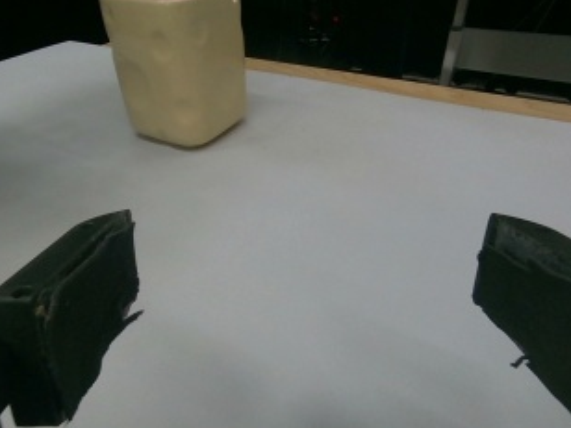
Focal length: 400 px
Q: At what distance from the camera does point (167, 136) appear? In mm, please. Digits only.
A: 315
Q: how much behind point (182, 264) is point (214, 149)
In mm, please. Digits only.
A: 102
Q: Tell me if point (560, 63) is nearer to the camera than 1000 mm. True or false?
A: false
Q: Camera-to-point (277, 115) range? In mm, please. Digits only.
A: 371
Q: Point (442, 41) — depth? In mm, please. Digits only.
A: 1583
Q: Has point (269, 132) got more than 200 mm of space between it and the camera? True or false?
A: true
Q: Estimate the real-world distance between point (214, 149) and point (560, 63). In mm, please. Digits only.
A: 1561
